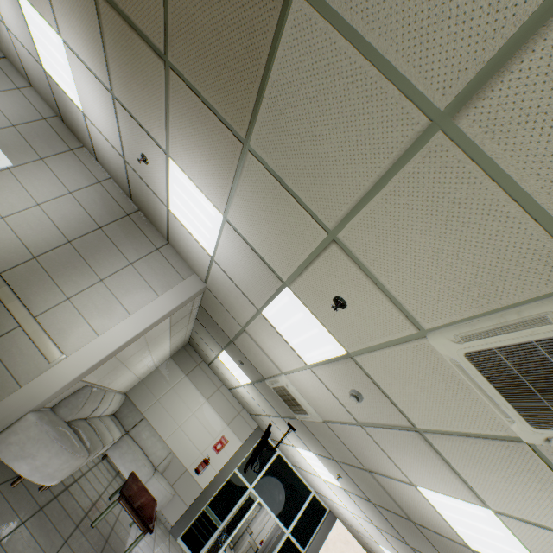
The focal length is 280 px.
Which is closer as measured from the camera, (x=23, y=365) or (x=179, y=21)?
(x=179, y=21)

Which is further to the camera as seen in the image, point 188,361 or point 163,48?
point 188,361

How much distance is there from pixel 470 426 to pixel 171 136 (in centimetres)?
385

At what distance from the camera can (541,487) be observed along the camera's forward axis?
6.93ft

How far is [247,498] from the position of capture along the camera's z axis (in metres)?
7.89

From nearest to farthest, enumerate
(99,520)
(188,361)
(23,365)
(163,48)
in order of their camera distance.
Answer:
(163,48) < (23,365) < (99,520) < (188,361)

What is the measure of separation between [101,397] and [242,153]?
203 inches

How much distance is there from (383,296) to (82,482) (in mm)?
6109

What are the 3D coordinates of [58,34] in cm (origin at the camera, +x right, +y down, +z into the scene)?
(-265, -294, 335)

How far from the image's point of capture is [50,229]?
170 inches

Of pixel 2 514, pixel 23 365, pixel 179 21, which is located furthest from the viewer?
pixel 23 365

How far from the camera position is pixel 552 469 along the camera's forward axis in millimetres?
1962

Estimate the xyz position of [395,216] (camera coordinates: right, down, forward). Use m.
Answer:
(0.73, -0.37, 1.69)

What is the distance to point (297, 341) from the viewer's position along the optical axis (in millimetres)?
3557

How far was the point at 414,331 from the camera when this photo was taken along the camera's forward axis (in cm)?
210

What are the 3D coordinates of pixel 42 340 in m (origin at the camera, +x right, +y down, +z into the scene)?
(-3.11, 0.84, 3.67)

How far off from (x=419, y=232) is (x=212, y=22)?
188 centimetres

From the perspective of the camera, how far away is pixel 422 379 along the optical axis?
7.68 feet

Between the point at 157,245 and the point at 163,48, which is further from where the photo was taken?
the point at 157,245

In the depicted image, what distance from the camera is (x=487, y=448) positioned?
89.3 inches

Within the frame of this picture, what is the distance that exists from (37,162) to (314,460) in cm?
809

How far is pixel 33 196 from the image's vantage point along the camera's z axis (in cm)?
443

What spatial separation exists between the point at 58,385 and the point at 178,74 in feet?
12.7
